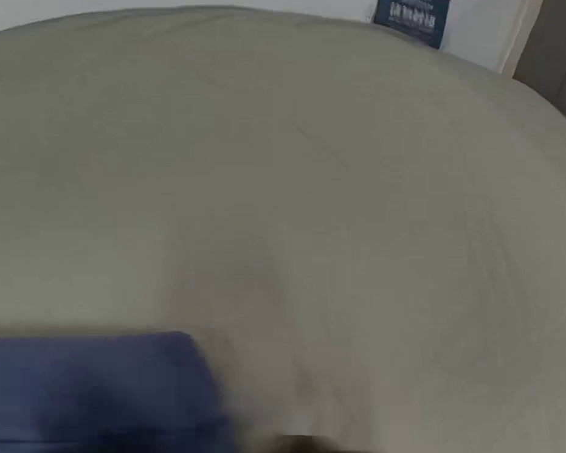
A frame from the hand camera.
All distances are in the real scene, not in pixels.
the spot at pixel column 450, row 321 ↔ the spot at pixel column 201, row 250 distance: 0.12 m
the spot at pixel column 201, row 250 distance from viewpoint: 0.15 m
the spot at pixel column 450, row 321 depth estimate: 0.15 m
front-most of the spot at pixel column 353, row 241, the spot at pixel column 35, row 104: the spot at pixel column 353, row 241
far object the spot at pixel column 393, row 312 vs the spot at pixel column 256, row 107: the spot at pixel column 256, row 107
